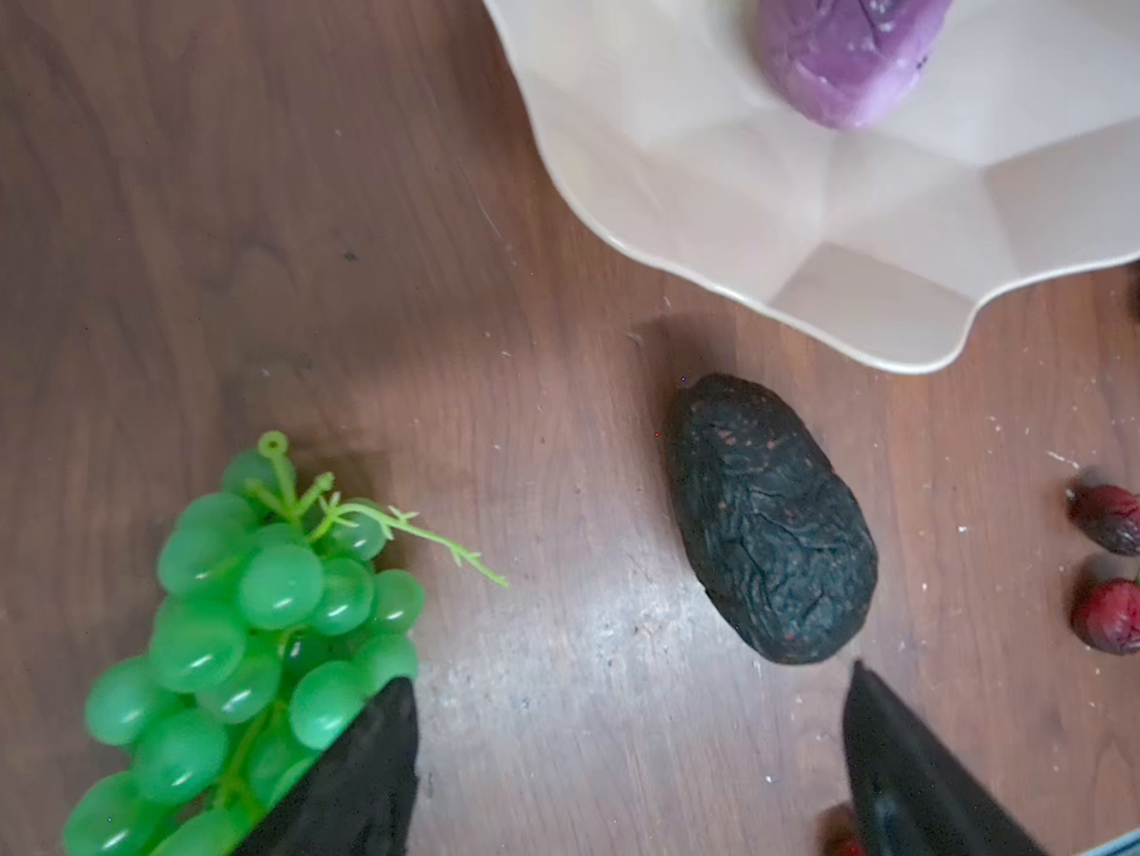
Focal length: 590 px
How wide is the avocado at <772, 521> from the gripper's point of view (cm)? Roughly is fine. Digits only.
5
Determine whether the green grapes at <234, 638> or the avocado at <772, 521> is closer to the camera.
green grapes
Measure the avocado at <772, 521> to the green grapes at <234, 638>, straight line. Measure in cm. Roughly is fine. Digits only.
14
